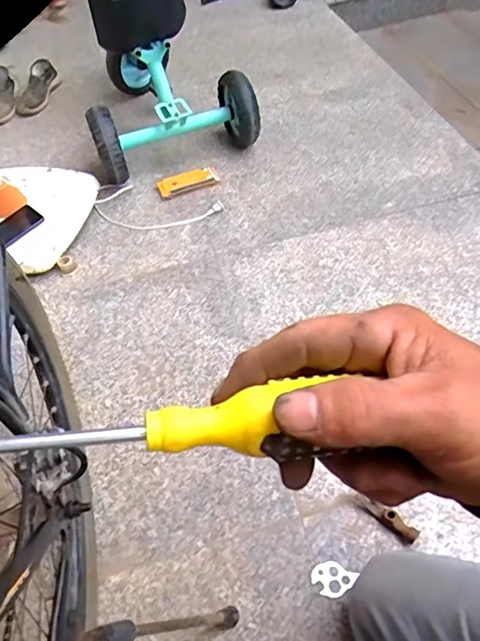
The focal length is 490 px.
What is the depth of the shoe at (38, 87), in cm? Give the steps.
Edges: (47, 59), (25, 116)
Actual span parallel to the image plane ≈ 20.3 cm
Span in the image = sqrt((47 - 25)^2 + (116 - 59)^2) = 61 px
Distance = focal length * actual span / span in the image = 490 * 20.3 / 61 = 163.1 cm
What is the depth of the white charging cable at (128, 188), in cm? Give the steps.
Edges: (94, 204), (223, 210)
Actual span parallel to the image plane ≈ 33.7 cm
Span in the image = sqrt((223 - 94)^2 + (210 - 204)^2) = 129 px
Distance = focal length * actual span / span in the image = 490 * 33.7 / 129 = 128.0 cm
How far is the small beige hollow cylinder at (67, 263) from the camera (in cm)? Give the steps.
Edges: (56, 264), (77, 264)
Actual span parallel to the image plane ≈ 5.1 cm
Span in the image = 77 - 56 = 21 px
Distance = focal length * actual span / span in the image = 490 * 5.1 / 21 = 119.0 cm
